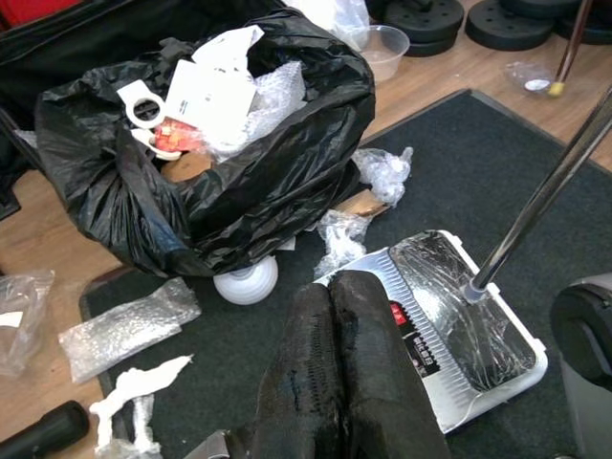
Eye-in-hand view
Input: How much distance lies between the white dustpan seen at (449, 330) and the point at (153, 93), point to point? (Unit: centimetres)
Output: Best guess: 62.4 cm.
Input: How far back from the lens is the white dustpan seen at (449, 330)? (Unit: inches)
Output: I'd estimate 20.7 in.
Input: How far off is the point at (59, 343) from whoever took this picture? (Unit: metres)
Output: The depth is 0.625 m.
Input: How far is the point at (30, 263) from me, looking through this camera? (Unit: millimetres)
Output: 728 mm or so.
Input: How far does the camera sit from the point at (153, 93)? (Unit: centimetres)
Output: Looks like 68.6 cm.
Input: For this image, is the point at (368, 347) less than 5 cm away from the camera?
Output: no
